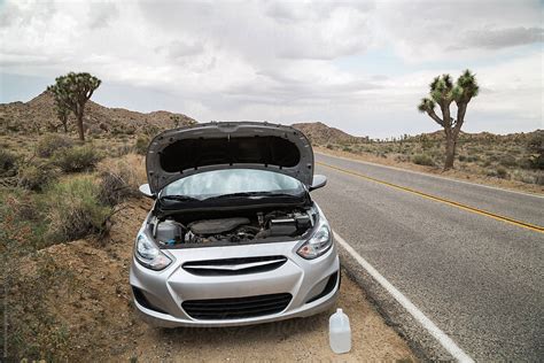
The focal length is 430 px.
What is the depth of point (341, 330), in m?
3.684
